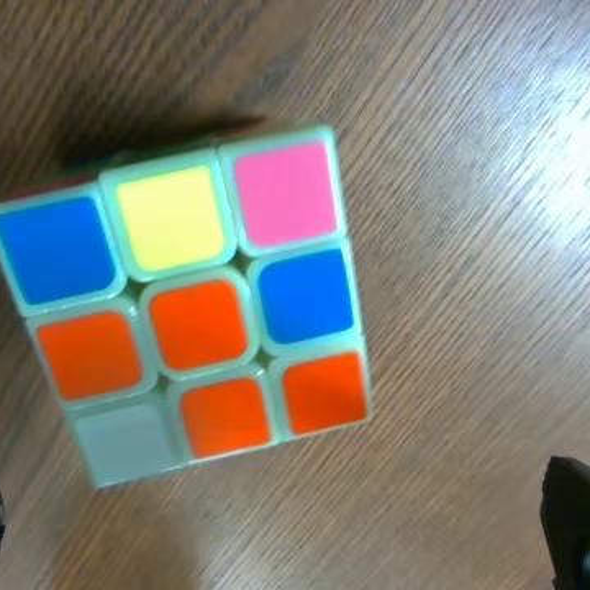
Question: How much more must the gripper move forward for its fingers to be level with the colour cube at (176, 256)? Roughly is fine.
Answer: Approximately 9 mm

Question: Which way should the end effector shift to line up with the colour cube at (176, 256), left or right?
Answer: Left

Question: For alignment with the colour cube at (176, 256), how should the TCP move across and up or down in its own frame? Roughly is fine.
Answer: Left: 13 mm, then up: 41 mm

